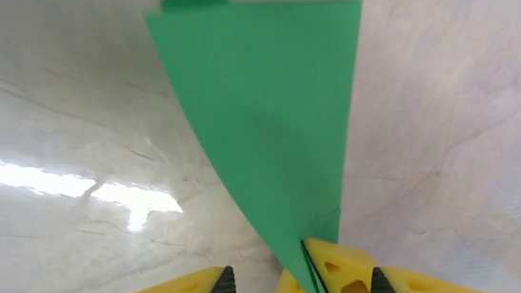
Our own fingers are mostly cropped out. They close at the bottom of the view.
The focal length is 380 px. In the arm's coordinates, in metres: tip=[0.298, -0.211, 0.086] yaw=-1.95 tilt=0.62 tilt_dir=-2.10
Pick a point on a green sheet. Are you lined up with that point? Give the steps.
Green sheet: at (261, 71)
Going straight down, the gripper lands at: (195, 161)
Gap right in the image ≈ 0.029 m
Gap up in the image ≈ 0.031 m
Image right, in the arm's axes = (cos(yaw), sin(yaw)) = (cos(-1.95), sin(-1.95)) = (-0.370, -0.929)
Image up, in the arm's axes = (-sin(yaw), cos(yaw)) = (0.929, -0.370)
Move = gap right × image right + gap up × image up = 0.029 × (-0.370, -0.929) + 0.031 × (0.929, -0.370) = (0.018, -0.038) m
Target = tip + move = (0.298, -0.211) + (0.018, -0.038) = (0.316, -0.249) m
Length of the move = √(0.018² + (-0.038)²) = 0.042 m
Lined up (within 0.02 m)? 0.042 ≥ 0.02, so no
